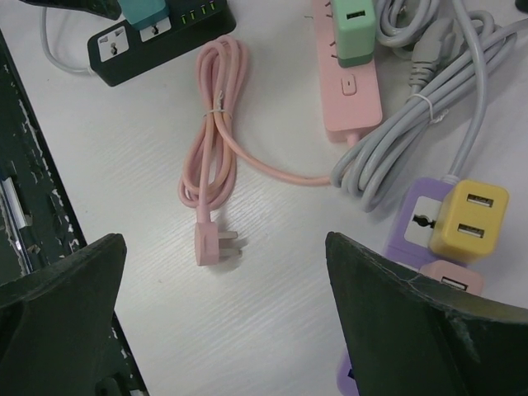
- Which would a lidar pulse from the camera bounce back from sooner: the matte black plastic power strip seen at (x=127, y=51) or the yellow plug seen at (x=474, y=204)?
- the yellow plug
- Sweeping upward from the bottom border of the picture, would the teal plug seen at (x=353, y=16) be reached before the yellow plug seen at (x=474, y=204)?
- no
- To fix the centring error on the yellow plug seen at (x=474, y=204), should the camera be rotated left or right?
- right
- Which direction, left or right, do you sweep the matte black plastic power strip to get it closer to the gripper, as the camera sees it?
- right
- If the teal plug seen at (x=353, y=16) and the matte black plastic power strip traded places in a tray, with the teal plug seen at (x=353, y=16) moving to where the matte black plastic power strip is, which way in the image would the teal plug seen at (x=353, y=16) move, left or right?
- left
- Suppose a hand presses on the camera-view right side of the yellow plug seen at (x=474, y=204) and shoves it sideways; will the yellow plug seen at (x=474, y=204) go away from the gripper or toward the gripper?
- toward the gripper
